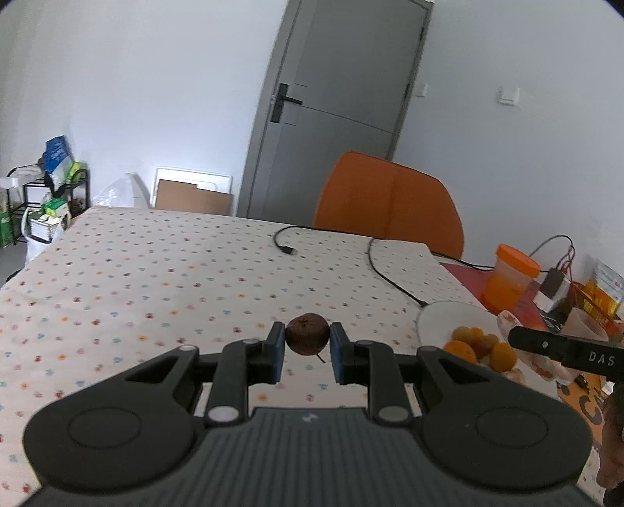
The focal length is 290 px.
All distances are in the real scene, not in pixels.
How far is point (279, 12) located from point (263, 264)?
1.61 metres

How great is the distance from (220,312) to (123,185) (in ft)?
4.65

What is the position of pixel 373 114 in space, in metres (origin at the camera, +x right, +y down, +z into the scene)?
(0.386, -0.894, 1.586)

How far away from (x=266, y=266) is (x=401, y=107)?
1.67m

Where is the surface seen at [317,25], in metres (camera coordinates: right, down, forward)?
(0.040, -1.338, 1.252)

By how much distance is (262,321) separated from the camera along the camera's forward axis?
292 millimetres

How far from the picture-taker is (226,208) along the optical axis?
63.85 inches

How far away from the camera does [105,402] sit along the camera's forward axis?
0.05 meters

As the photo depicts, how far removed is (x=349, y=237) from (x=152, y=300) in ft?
1.29

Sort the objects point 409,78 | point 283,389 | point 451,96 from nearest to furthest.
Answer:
1. point 283,389
2. point 451,96
3. point 409,78

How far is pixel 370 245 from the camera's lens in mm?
536

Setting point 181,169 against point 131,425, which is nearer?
point 131,425

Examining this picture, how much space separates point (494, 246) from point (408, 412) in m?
1.15

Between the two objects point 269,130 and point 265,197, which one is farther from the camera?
point 265,197

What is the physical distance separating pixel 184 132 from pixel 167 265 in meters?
1.41

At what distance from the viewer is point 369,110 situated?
5.147 ft

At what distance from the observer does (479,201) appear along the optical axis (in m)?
1.05

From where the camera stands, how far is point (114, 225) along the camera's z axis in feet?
1.25

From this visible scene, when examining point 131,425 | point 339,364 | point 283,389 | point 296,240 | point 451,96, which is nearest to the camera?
point 131,425

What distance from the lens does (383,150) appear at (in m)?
1.71

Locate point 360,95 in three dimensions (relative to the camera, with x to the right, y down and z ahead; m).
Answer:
(0.300, -0.985, 1.515)

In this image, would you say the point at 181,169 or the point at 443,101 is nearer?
the point at 443,101

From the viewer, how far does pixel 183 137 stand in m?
1.43
